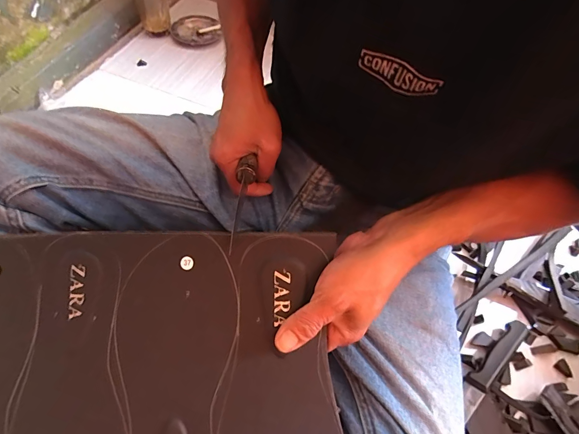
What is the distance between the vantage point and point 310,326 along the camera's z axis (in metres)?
0.252

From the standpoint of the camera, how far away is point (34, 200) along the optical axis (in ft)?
1.007

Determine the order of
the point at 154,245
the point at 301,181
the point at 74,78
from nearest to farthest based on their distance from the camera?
the point at 154,245, the point at 301,181, the point at 74,78

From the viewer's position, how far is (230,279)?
0.875 ft

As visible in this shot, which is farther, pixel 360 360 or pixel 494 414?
pixel 494 414

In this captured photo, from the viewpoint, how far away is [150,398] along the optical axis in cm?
25.7

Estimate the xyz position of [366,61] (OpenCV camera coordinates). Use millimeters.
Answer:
(53, -108, 247)

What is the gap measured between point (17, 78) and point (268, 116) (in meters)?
0.560

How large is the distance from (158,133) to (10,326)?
0.236 m

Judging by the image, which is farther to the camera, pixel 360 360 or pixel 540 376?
pixel 540 376

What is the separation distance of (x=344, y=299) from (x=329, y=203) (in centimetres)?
14.7

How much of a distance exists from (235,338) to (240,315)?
19 millimetres

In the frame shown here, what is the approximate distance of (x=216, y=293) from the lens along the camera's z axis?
26.6cm

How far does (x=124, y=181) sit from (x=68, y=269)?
114mm

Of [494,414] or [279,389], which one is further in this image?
[494,414]

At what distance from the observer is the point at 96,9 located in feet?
2.377

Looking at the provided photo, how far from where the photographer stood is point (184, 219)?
39.3cm

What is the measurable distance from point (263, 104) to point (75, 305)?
251mm

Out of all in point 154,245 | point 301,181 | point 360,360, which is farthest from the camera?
point 301,181

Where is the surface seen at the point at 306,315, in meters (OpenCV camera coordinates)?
(0.013, 0.076, 0.252)

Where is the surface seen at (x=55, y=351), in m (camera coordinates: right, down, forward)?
(-0.197, 0.113, 0.265)

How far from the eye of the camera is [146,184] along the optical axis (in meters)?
0.360

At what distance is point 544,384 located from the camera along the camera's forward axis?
439mm
